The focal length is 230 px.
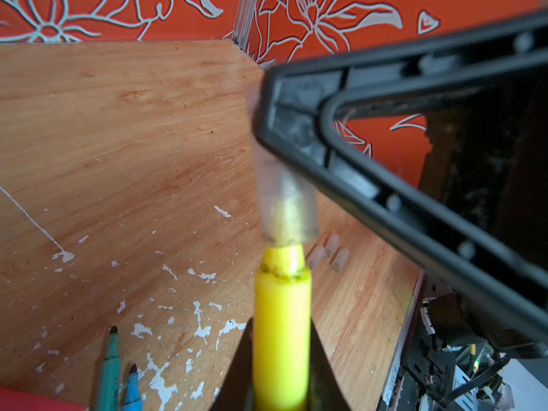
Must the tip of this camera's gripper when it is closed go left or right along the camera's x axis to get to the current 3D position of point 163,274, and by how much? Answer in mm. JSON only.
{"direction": "left", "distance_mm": 126}

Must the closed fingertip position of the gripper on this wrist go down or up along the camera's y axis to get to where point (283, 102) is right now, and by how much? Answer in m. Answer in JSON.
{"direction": "up", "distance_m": 0.067}

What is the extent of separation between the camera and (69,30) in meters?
0.42

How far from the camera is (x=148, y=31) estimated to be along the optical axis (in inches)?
20.42

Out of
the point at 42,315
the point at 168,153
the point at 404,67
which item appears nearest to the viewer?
the point at 404,67

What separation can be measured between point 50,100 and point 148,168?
0.560 ft

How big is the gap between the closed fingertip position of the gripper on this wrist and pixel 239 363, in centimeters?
3.2

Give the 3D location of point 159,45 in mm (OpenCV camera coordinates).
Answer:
(-258, -339, 509)

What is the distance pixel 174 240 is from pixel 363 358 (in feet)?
0.91

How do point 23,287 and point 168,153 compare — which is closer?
point 23,287

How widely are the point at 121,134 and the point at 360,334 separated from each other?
1.425ft

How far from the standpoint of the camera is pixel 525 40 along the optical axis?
0.132 ft

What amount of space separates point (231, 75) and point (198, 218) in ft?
1.27

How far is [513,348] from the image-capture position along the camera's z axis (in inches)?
10.17

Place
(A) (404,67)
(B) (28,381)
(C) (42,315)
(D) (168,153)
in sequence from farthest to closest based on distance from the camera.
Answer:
(D) (168,153) > (C) (42,315) > (B) (28,381) > (A) (404,67)

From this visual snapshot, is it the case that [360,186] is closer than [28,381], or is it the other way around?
[360,186]

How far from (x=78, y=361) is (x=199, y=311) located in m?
0.10

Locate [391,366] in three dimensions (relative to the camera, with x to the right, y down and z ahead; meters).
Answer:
(0.153, 0.197, 0.308)

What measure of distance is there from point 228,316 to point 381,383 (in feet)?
0.67

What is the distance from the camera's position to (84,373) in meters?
0.20

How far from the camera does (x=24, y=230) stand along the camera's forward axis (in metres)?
0.24

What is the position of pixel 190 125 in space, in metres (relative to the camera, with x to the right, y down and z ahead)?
(-0.148, -0.135, 0.409)

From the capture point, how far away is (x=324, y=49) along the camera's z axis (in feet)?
1.91

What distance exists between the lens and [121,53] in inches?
17.46

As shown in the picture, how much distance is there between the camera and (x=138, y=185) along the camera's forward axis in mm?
312

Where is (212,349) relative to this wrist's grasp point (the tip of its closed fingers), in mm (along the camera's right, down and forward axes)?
(-64, 92, 150)

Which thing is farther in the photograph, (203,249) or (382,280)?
(382,280)
